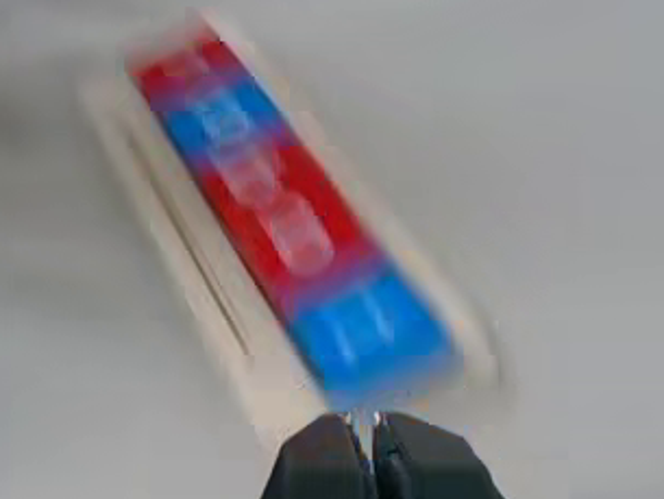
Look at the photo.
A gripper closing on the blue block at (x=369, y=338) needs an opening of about three centimetres.
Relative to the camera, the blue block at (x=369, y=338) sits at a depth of twenty-one centimetres.
